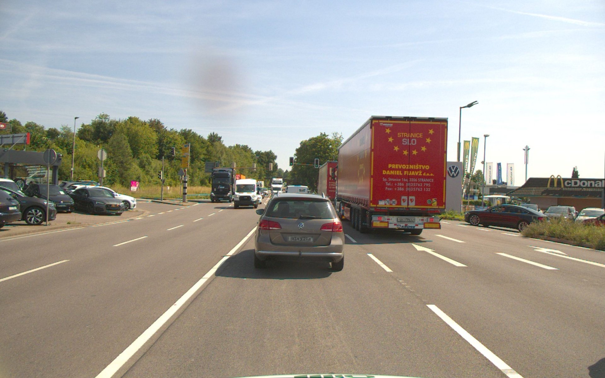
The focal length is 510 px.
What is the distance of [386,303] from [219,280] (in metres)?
2.93

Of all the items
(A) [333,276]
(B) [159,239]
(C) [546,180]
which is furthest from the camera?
(C) [546,180]

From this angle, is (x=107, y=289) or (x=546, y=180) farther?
(x=546, y=180)

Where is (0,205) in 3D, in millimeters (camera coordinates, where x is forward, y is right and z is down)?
(17039, -10296, 618)

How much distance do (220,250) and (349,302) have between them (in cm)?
655

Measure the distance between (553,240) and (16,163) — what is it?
2979cm

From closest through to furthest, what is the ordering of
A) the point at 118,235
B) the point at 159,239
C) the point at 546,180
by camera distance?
the point at 159,239 < the point at 118,235 < the point at 546,180

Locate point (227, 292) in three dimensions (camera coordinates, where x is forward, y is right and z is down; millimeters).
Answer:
(7452, -1169, 1493)

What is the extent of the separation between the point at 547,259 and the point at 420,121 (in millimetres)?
6172

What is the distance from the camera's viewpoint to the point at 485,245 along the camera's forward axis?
15744mm

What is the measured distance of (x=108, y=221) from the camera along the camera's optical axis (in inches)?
1007

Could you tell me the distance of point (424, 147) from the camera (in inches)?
663

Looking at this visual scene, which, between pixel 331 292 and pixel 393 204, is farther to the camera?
pixel 393 204

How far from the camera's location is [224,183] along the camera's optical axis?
60.0m

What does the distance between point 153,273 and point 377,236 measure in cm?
1035

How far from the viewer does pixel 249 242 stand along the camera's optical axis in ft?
49.2

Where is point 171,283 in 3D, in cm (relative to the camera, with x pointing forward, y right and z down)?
(823, -220, 151)

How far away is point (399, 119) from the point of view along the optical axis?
1688 centimetres

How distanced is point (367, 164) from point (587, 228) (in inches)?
292

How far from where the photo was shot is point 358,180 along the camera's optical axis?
20550 mm

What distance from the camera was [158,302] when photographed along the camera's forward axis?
22.5 feet

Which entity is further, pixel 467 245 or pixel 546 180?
pixel 546 180

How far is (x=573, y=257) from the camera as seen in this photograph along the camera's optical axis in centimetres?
1286
